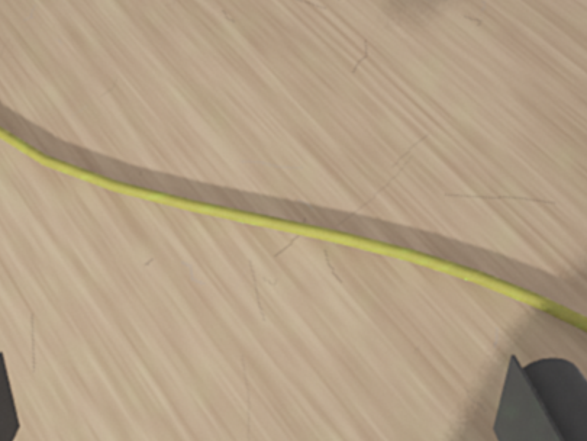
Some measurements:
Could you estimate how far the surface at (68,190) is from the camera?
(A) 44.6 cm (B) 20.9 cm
B

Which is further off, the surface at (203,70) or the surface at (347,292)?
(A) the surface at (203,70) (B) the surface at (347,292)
A

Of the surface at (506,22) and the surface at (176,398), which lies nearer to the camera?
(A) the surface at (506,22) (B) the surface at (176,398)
B

